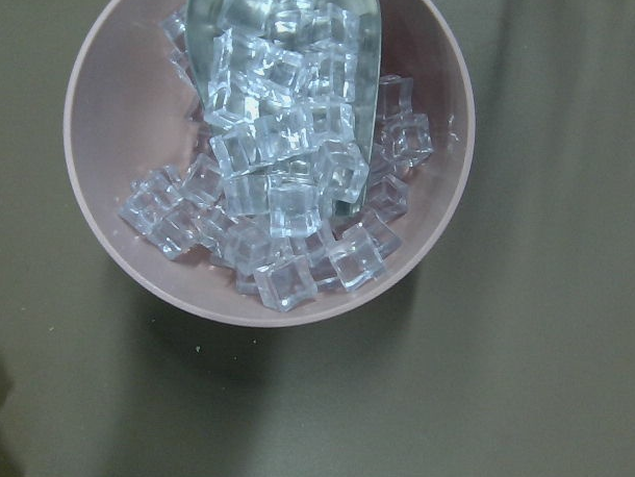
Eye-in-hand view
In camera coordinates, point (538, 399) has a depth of 0.314 m.
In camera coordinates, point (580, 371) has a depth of 0.316 m.
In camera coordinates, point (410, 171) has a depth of 0.292 m.
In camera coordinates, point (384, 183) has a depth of 0.286 m.
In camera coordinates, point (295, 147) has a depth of 0.240 m.
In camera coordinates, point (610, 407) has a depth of 0.313 m.
